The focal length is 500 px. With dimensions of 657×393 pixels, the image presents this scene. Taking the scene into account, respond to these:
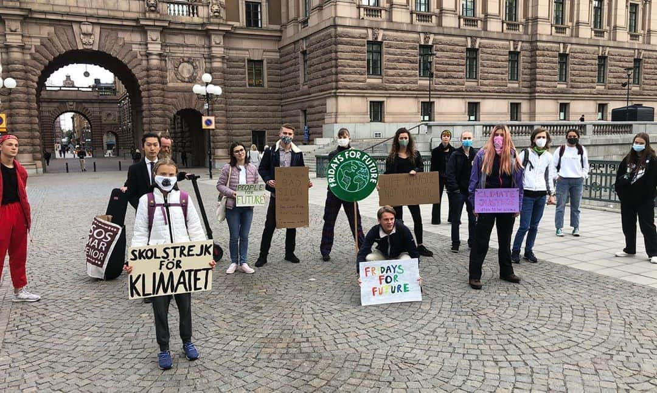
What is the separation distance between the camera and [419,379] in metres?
4.12

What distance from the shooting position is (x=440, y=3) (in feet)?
113

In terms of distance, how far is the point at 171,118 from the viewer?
113ft

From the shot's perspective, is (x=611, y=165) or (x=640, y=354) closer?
(x=640, y=354)

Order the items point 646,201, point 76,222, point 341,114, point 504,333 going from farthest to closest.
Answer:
1. point 341,114
2. point 76,222
3. point 646,201
4. point 504,333

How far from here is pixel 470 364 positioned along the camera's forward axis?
4.38 metres

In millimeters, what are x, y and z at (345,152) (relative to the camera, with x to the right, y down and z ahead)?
(263, -670, 7602)

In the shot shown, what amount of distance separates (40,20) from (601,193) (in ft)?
103

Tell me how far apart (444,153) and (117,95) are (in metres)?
70.5

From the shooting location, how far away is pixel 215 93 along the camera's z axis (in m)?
25.8

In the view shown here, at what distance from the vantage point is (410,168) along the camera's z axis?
26.9 feet

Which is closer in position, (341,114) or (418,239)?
(418,239)

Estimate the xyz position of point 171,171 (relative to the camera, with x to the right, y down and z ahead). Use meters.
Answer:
(-1.41, -0.23, 4.50)

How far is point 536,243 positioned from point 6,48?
31583mm

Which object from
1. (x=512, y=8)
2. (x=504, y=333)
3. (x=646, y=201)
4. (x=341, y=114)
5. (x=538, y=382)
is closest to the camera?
(x=538, y=382)

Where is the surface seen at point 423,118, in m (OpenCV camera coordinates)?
(6.58, -5.36, 34.59)

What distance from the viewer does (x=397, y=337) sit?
4.96m

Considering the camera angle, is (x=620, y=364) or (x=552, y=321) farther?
(x=552, y=321)

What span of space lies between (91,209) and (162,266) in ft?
38.2

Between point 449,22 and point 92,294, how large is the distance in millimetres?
33097

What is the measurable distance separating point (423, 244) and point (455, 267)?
1532mm

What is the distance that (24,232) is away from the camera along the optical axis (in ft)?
20.2

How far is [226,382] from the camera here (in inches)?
163
